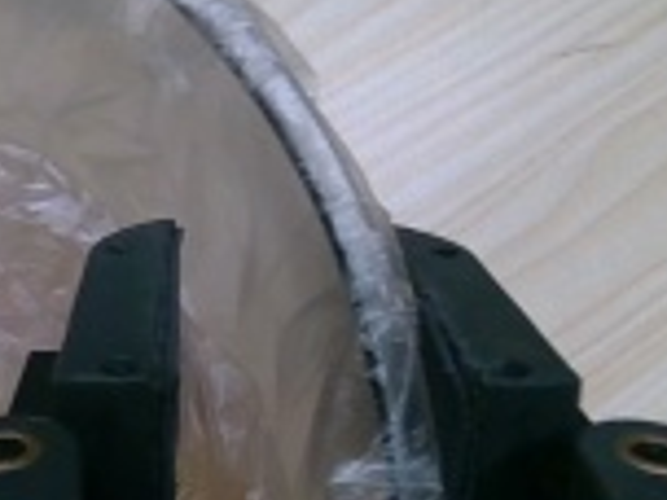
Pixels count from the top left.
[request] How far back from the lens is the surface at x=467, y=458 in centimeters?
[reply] 7.8
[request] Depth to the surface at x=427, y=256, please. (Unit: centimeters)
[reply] 9.7
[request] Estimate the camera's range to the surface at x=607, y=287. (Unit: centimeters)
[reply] 26.4
